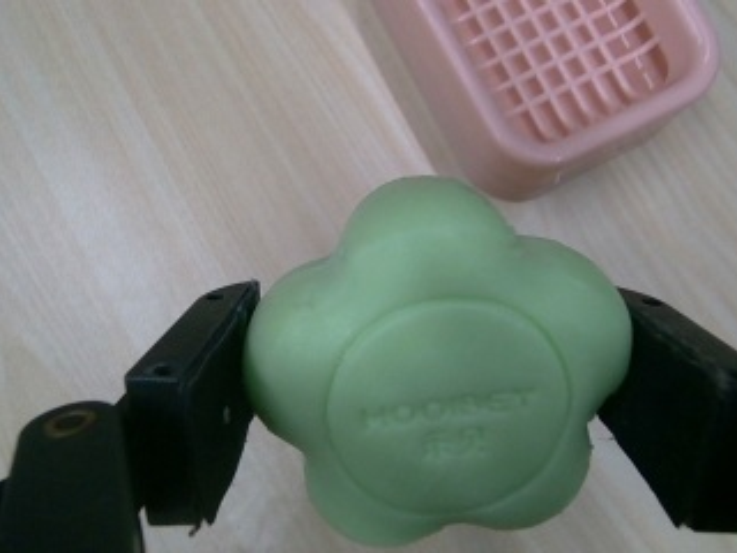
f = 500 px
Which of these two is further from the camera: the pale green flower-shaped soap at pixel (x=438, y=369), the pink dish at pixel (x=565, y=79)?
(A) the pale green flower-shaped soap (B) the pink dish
B
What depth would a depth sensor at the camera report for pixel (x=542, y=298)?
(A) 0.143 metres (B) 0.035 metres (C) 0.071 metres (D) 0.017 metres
C
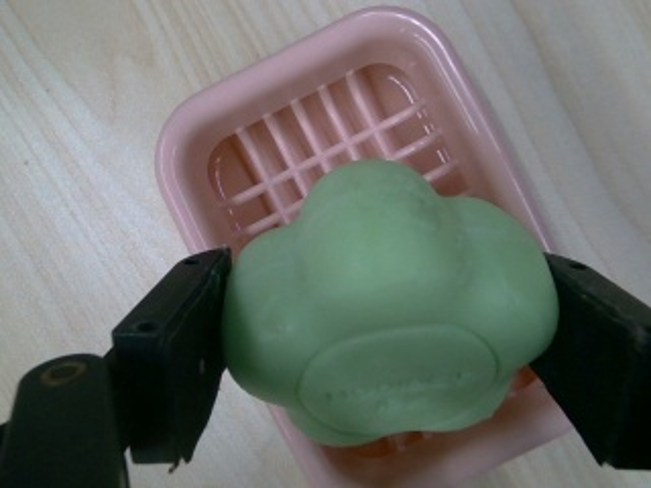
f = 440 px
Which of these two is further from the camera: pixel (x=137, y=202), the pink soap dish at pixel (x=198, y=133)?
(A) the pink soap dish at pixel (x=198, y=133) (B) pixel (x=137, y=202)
B
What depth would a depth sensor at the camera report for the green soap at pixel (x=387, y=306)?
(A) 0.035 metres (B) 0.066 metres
B
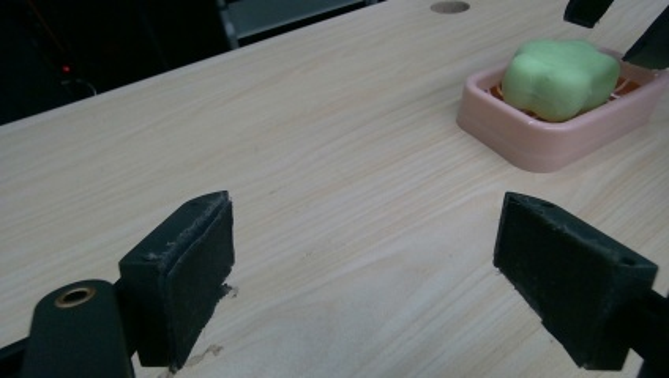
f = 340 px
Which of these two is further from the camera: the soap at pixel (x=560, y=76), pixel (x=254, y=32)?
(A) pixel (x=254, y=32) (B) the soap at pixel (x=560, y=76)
A
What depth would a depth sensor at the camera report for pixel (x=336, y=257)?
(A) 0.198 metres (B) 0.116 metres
A
